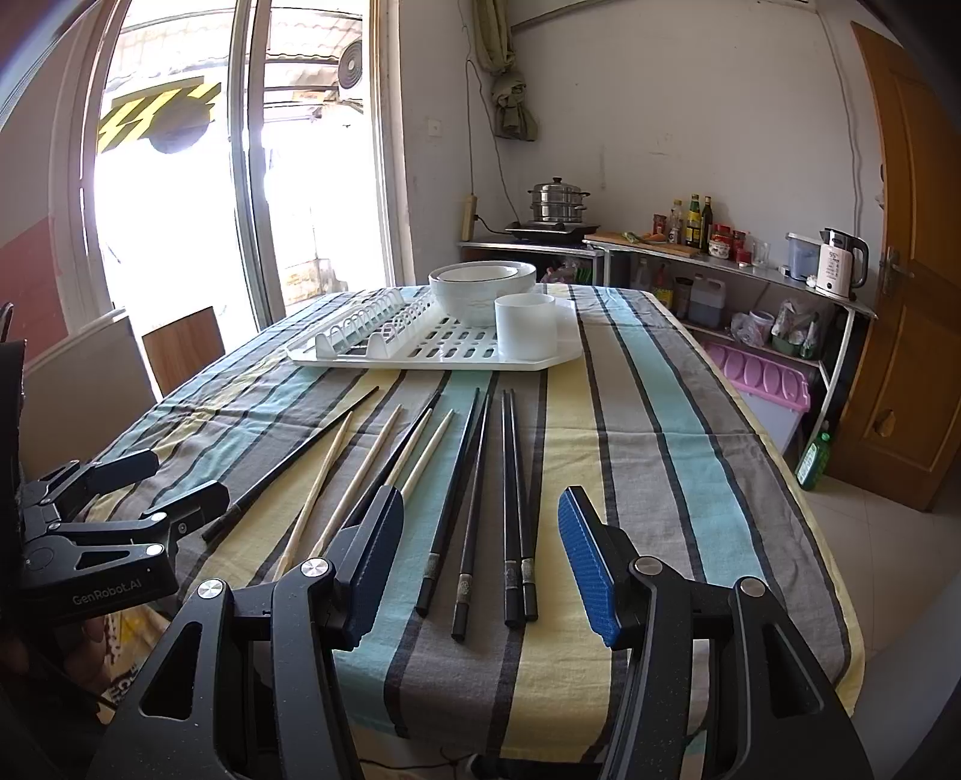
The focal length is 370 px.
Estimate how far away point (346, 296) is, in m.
0.80
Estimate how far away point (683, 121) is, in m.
1.14
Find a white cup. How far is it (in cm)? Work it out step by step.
Pixel: (525, 318)
Opposite edges: (496, 329), (556, 324)
Apparent span = √((556 − 496)² + (329 − 324)²) = 60 px
True span ≈ 6.6 cm
Depth = focal length × true span / apparent span = 370 × 6.6 / 60 = 40.7 cm
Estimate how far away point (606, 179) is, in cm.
153.6
